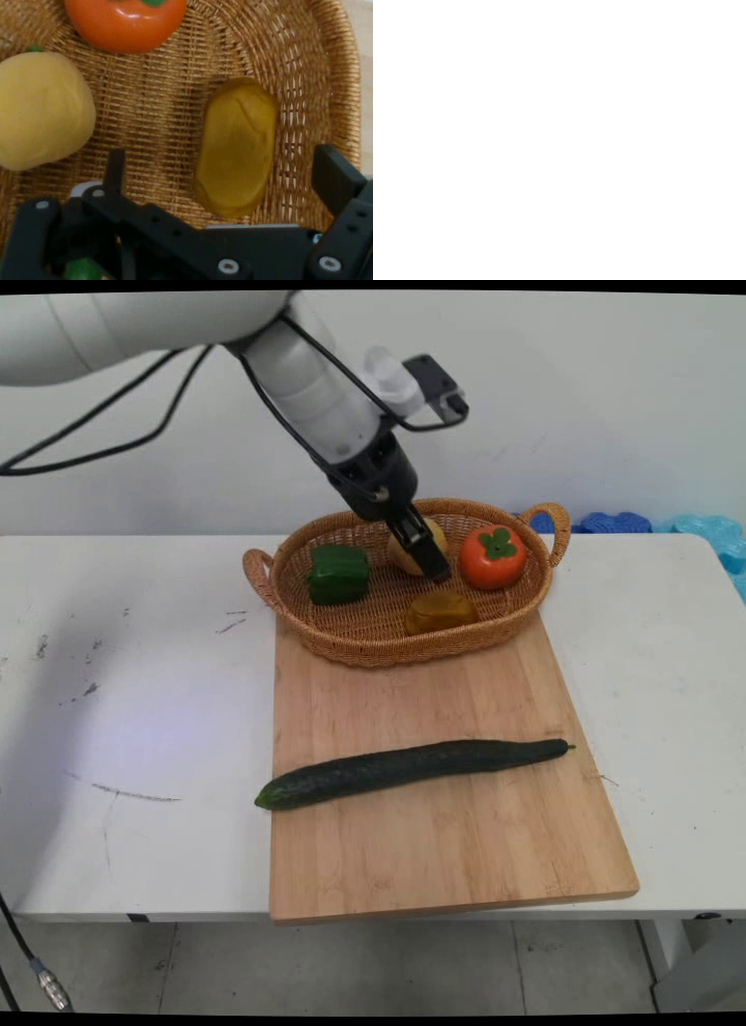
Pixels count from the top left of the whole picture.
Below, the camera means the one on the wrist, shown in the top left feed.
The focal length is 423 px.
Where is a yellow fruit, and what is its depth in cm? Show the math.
Pixel: (30, 109)
Endpoints: (3, 61), (57, 160)
Size in the image = √((57 − 3)² + (160 − 61)²) = 113 px
Real size ≈ 6.9 cm
Depth = focal length × real size ÷ size in the image = 423 × 6.9 ÷ 113 = 25.8 cm
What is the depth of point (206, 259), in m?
0.10
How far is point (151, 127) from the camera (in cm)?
31.4
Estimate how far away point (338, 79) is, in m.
0.25
